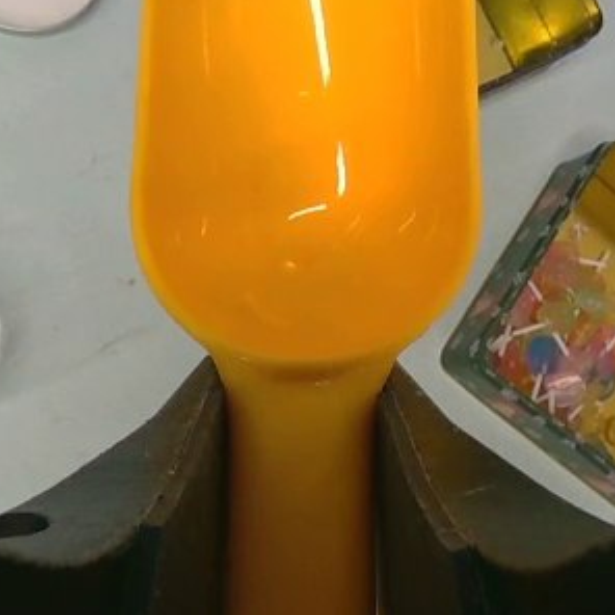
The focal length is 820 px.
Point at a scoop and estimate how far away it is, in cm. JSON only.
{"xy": [306, 154], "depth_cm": 12.7}
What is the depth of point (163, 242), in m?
0.130
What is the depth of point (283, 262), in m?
0.125
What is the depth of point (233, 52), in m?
0.132
